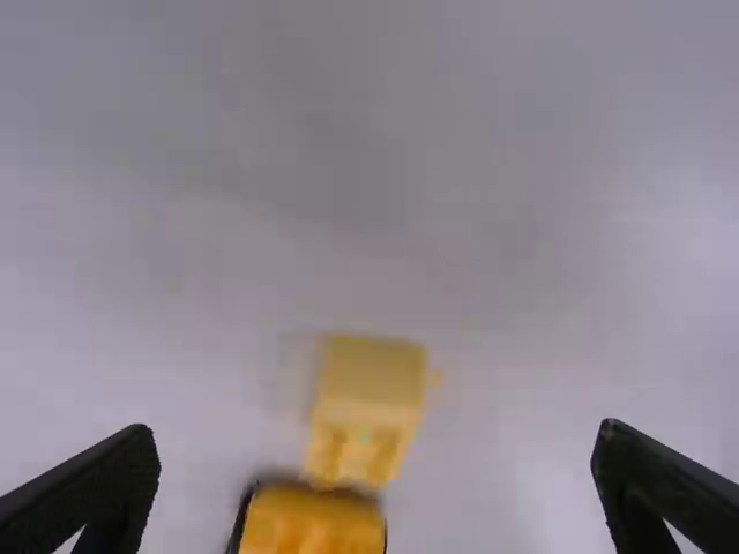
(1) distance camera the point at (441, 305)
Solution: 5.4 inches.
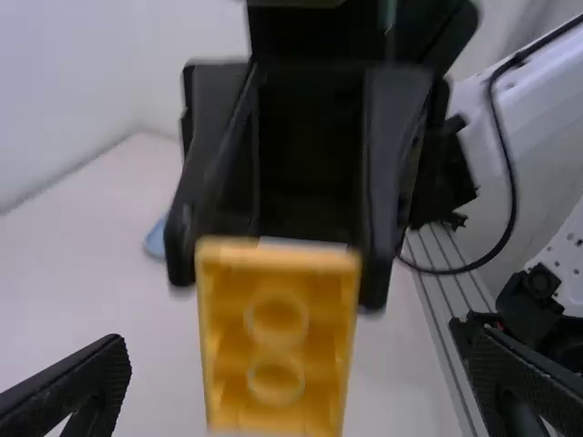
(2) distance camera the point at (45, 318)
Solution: 15.4 inches.
